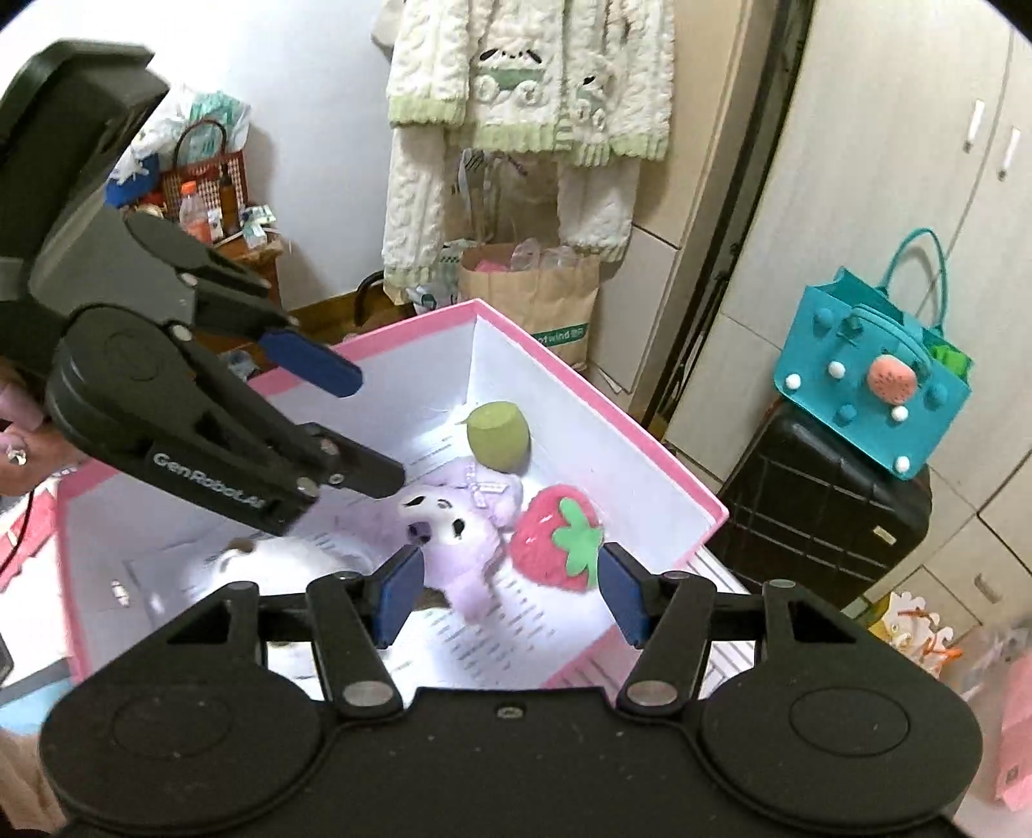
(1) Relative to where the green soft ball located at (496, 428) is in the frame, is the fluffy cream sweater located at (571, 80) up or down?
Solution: Up.
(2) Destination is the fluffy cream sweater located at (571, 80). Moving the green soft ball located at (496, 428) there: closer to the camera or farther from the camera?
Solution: Farther.
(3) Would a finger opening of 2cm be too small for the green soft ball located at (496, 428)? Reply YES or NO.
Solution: YES.
